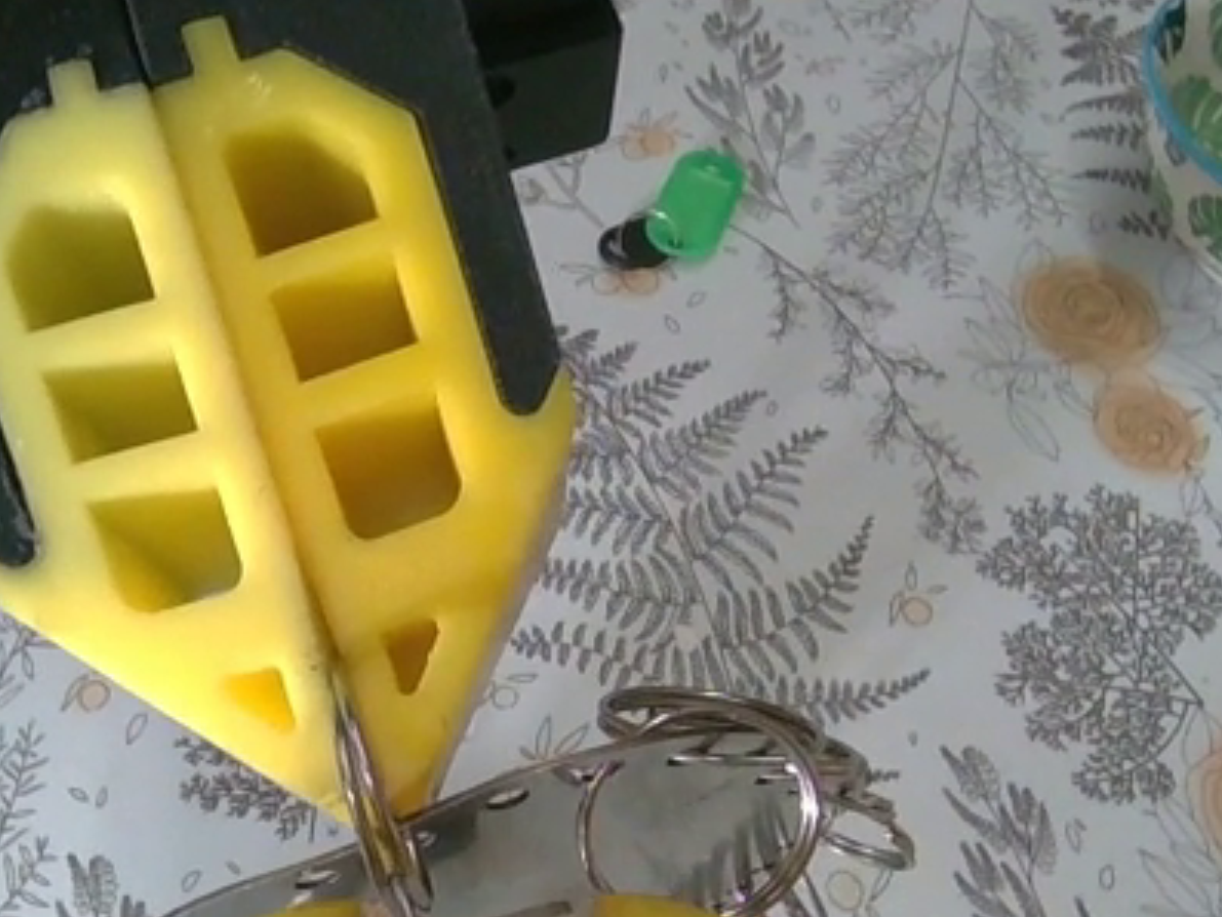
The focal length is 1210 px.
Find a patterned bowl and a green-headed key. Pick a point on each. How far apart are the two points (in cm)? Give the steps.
Patterned bowl: pixel (1158, 72), depth ≈ 32.3 cm
Green-headed key: pixel (700, 198), depth ≈ 36.4 cm
Offset in the image plane ≈ 12.0 cm
Depth offset = 36.4 - 32.3 = 4.1 cm
Total distance = √(offset in the image plane² + depth offset²) = √(12.0² + 4.1²) = 12.7 cm
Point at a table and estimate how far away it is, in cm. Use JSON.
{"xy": [952, 472], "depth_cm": 31.8}
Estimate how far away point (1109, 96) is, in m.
0.392
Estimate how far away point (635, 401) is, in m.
0.333
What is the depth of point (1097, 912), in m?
0.260
